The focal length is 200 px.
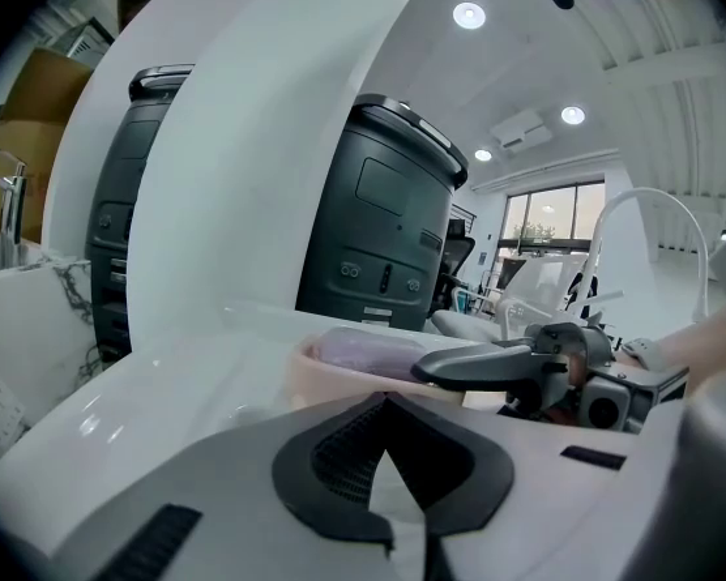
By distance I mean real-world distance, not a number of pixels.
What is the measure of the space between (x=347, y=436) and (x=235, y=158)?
31.9 cm

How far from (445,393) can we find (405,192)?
1.806 feet

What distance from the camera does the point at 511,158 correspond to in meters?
4.28

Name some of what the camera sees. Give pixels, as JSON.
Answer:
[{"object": "soap dish", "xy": [355, 354]}]

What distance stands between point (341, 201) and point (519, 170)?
650.5 centimetres

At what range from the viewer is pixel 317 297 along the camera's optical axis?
0.51 m

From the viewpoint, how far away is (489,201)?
5475 mm

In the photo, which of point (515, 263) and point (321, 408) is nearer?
point (321, 408)

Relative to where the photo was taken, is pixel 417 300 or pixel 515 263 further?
pixel 515 263

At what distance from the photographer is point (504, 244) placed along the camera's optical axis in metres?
5.32

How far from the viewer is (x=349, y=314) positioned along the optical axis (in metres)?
0.55

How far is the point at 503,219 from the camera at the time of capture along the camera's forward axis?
17.899 feet

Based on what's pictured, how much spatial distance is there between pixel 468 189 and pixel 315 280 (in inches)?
274.21

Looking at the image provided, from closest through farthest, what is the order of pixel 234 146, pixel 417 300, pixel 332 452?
pixel 332 452 → pixel 234 146 → pixel 417 300

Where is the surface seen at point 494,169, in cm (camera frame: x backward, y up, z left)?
(-485.5, 389.3, -402.1)

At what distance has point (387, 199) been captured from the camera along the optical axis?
1.686ft

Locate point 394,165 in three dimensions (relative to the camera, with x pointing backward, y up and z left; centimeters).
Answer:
(-49.6, 35.3, -8.3)

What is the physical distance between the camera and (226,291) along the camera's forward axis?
24.7 centimetres
